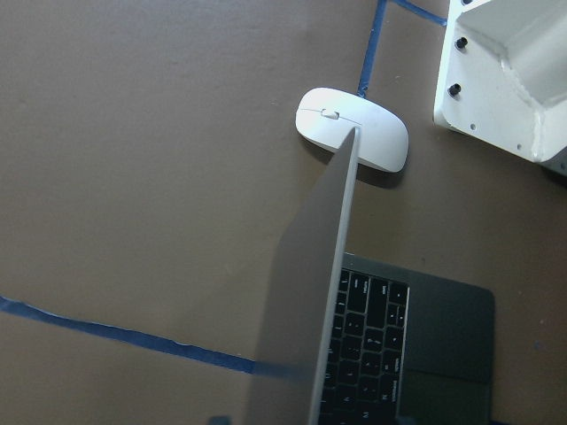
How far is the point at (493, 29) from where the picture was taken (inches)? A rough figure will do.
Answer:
17
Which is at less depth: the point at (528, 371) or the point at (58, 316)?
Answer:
point at (58, 316)
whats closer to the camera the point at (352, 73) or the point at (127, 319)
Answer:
point at (127, 319)
